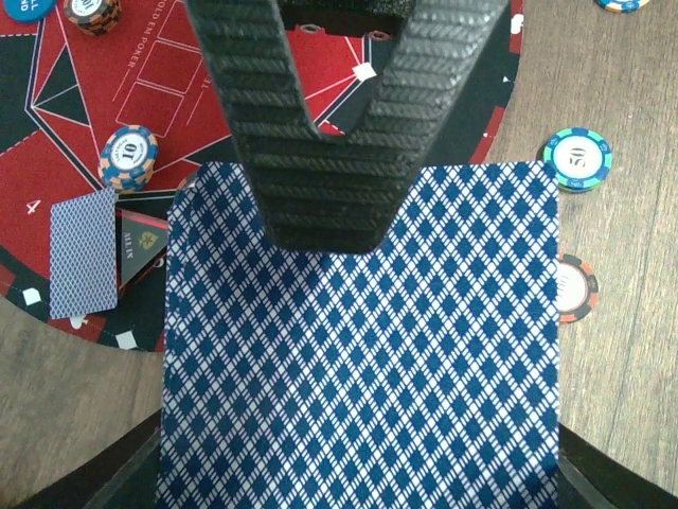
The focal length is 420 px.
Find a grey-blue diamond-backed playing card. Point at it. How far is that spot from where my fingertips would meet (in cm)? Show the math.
Where the fingertips would meet: pixel (345, 409), depth: about 9.5 cm
Grey-blue diamond-backed playing card: pixel (385, 376), depth: about 6.4 cm
Forward = object depth - fingertip depth = 6.4 - 9.5 = -3.1 cm
Right of the fingertips: about 0.6 cm
Down from the fingertips: about -1.6 cm
Total distance = sqrt(forward^2 + right^2 + down^2) = sqrt((-3.1)^2 + 0.6^2 + (-1.6)^2) = 3.5 cm
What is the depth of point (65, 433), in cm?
27.5
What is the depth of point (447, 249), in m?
0.07
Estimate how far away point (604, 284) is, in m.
0.24
